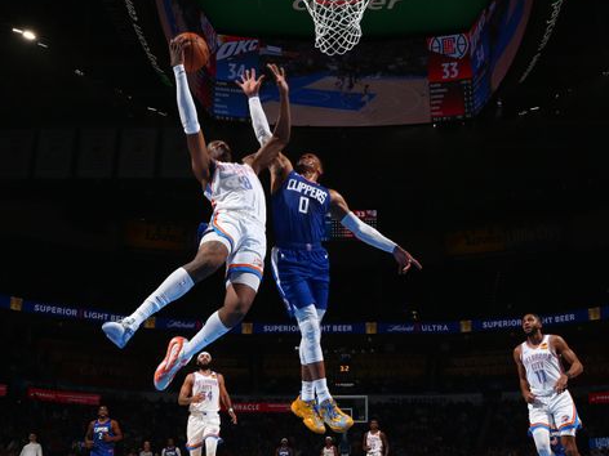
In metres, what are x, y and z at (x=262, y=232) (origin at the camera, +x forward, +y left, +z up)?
(6.46, 0.32, -0.03)

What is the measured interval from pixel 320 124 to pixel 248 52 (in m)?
1.84

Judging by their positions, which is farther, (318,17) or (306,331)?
(318,17)

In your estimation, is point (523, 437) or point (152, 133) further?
point (523, 437)

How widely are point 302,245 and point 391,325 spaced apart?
27.6 metres

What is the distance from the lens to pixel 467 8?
1387 centimetres

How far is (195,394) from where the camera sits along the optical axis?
1208cm

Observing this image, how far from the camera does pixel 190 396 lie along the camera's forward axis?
12240mm

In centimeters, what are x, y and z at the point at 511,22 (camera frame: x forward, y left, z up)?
(1282, -323, 321)

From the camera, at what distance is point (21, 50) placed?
75.2 ft

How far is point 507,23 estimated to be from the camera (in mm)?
12984

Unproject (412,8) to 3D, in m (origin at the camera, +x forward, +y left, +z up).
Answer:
(13.74, -1.79, 3.67)

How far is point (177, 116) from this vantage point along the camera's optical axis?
22965 millimetres

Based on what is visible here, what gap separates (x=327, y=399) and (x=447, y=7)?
9.13 meters

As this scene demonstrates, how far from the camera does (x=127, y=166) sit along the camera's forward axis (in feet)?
84.2

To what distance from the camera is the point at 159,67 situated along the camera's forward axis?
14.4 meters

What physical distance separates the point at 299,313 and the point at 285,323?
27.5 m

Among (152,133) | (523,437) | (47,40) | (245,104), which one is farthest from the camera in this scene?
(523,437)

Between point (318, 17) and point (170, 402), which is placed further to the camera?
point (170, 402)

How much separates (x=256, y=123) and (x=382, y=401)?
29.0 meters

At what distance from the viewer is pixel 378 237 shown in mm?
7005

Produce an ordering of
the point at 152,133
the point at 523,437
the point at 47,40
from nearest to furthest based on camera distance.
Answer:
the point at 47,40, the point at 152,133, the point at 523,437

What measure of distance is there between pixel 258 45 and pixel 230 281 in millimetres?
8851
